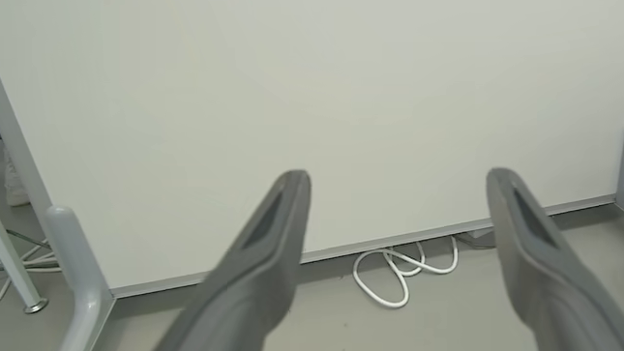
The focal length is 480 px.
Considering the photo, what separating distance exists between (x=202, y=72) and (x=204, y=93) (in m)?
0.031

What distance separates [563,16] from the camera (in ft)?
2.194

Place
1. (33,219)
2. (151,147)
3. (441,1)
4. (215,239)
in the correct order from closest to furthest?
(441,1) → (151,147) → (215,239) → (33,219)

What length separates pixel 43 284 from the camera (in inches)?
42.09

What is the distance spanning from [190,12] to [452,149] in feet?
1.457

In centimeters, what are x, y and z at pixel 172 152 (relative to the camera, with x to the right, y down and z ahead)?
(-20.1, -3.6, 76.0)

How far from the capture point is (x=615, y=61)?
70.4 cm

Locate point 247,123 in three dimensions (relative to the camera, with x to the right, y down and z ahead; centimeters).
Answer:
(-9.3, -7.9, 74.1)

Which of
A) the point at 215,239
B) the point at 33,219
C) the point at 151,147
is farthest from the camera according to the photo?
the point at 33,219

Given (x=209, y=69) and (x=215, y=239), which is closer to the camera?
(x=209, y=69)

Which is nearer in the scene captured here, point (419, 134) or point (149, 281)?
point (419, 134)

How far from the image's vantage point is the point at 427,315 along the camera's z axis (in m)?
0.782

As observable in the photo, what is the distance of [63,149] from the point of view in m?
0.755

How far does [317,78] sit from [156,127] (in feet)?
0.795

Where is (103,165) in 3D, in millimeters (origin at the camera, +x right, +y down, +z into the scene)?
(-299, -16, 768)

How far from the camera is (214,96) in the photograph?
721mm

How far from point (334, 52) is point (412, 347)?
46.4cm

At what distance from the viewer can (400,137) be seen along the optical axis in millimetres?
759

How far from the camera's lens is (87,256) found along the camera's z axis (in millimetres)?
837

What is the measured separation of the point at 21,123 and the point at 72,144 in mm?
67

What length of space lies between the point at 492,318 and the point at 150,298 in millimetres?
620

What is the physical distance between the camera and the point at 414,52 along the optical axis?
2.274 feet
